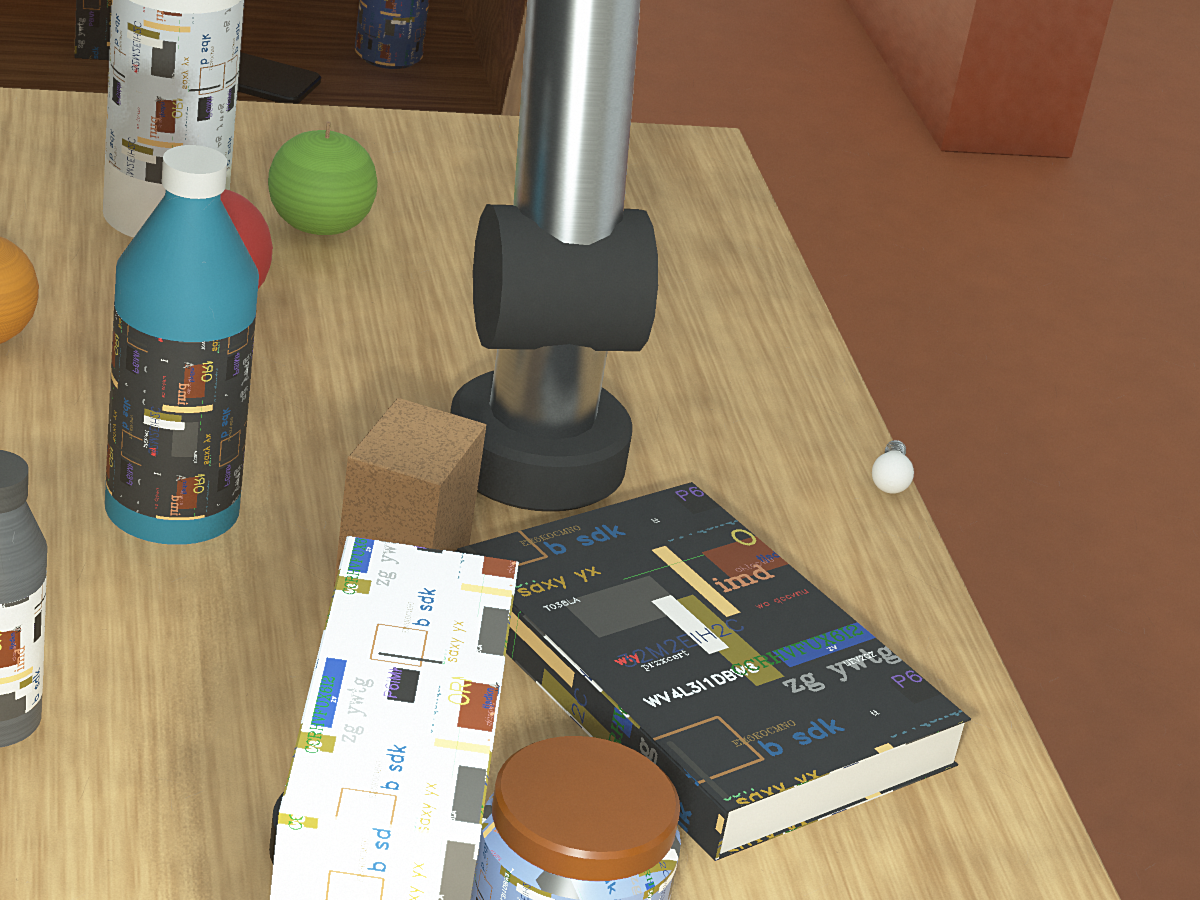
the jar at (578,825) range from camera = 0.97 m
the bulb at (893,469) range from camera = 1.40 m
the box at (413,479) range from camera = 1.22 m
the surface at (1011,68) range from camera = 3.89 m
